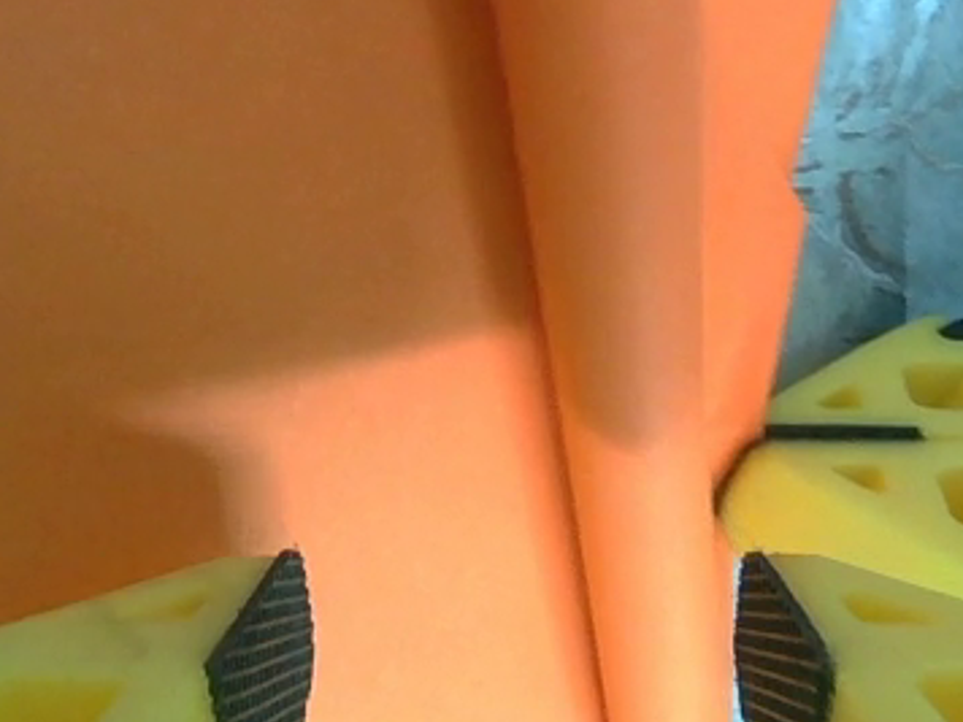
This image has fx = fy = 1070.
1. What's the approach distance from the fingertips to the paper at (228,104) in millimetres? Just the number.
7
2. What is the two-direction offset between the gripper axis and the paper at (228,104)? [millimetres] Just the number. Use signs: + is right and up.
[-23, 44]
